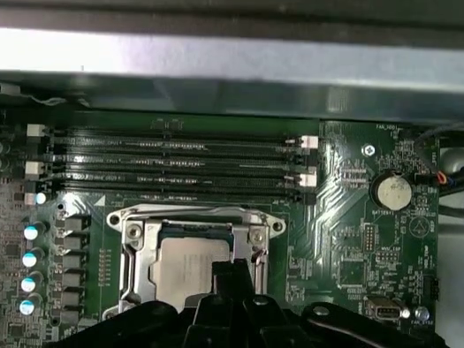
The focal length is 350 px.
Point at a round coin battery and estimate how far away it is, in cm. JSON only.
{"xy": [391, 190], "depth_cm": 20.0}
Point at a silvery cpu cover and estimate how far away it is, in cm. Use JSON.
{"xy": [147, 265], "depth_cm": 19.5}
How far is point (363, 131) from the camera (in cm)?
20.6
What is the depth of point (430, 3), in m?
0.06
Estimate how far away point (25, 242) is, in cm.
20.1
